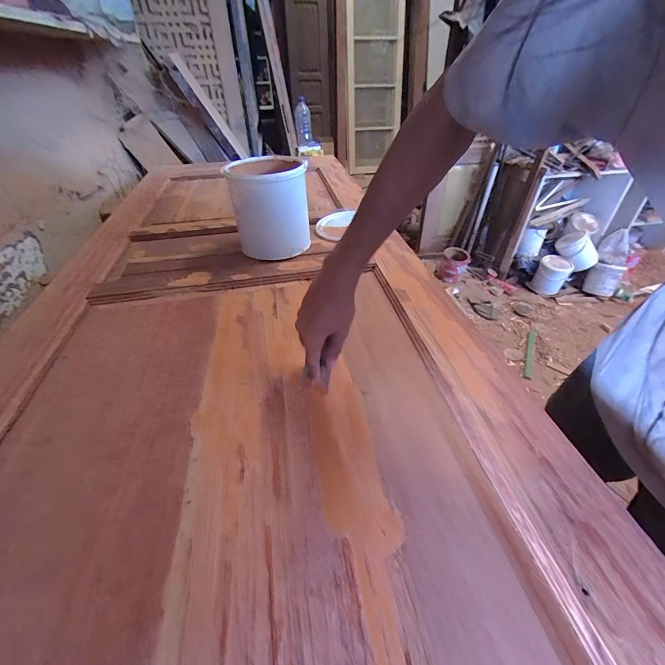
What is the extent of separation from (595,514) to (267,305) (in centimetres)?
55.6

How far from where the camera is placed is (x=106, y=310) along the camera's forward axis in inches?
25.81

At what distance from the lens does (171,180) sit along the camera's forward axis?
1.355 m

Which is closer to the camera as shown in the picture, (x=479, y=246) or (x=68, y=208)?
(x=68, y=208)

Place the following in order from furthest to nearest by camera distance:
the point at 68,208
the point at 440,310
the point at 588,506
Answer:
the point at 68,208 → the point at 440,310 → the point at 588,506

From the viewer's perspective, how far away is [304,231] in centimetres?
82.7

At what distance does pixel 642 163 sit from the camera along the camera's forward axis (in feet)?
0.934

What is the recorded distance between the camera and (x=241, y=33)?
215.8 cm

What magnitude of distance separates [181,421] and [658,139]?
56.7 cm

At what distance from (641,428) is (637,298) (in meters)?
2.348

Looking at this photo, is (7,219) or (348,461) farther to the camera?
(7,219)

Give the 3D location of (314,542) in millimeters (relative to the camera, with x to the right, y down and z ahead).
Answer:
(-18, 210, 326)

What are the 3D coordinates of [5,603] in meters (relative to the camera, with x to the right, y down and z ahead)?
(-0.293, 0.243, 0.293)

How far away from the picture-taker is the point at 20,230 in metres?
0.869

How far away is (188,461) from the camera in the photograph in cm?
40.0

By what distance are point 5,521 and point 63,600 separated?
13.0cm

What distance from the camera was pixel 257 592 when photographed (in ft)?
0.976

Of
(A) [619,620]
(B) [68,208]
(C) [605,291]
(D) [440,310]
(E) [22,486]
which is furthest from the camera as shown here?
(C) [605,291]

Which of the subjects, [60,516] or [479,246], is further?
[479,246]

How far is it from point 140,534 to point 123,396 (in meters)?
0.214

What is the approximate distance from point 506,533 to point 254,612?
25.4cm

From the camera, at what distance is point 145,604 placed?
293 millimetres

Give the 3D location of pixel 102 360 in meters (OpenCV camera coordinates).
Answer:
(-0.377, 0.046, 0.536)
